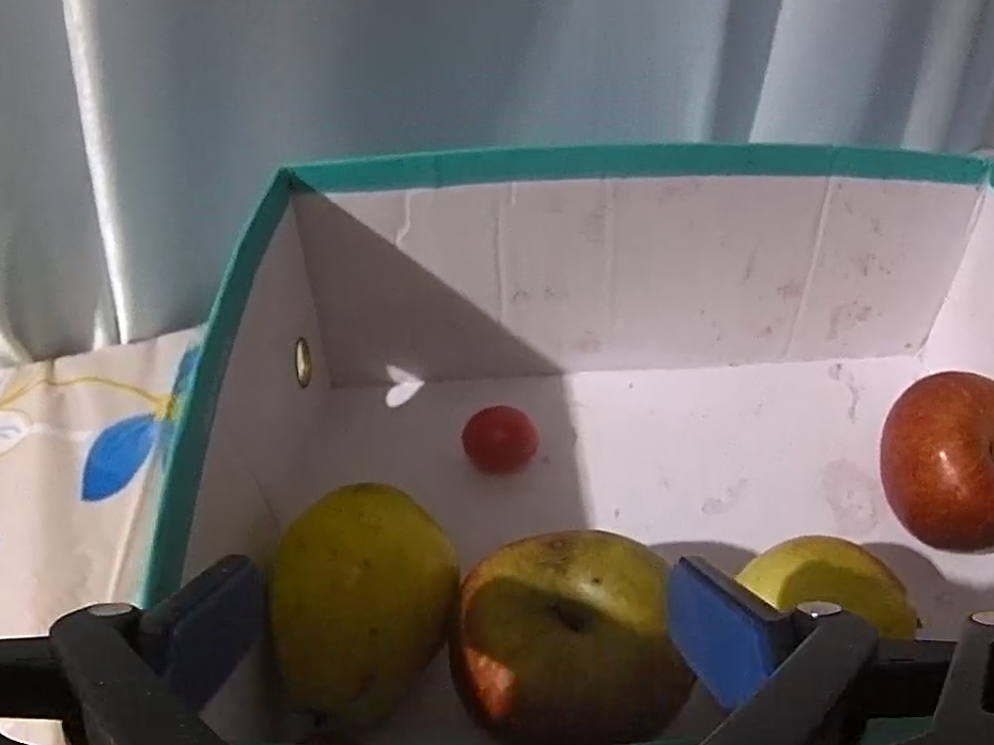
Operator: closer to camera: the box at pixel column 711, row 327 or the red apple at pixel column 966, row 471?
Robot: The red apple.
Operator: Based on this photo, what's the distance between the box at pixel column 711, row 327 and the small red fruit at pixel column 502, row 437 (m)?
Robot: 0.104 m.
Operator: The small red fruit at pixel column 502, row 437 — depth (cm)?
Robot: 29.4 cm.
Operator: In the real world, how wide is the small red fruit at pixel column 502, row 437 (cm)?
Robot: 2.7 cm.
